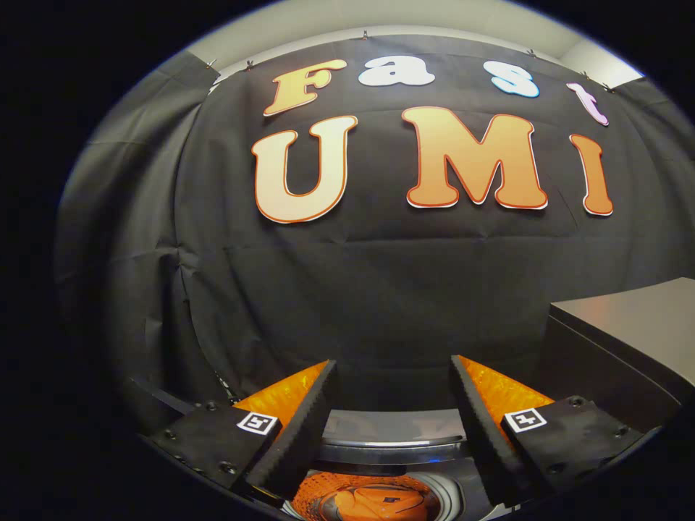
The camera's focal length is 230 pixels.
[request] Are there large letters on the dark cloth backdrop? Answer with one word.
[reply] Yes
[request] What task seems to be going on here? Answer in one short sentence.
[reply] The open, empty gripper is facing a dark backdrop with letters on it, and no clear task can be seen.
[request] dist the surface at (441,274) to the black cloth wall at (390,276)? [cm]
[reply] 12.0
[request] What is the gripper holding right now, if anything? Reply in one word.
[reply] Nothing
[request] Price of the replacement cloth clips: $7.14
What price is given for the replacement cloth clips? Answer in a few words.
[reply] $7.14
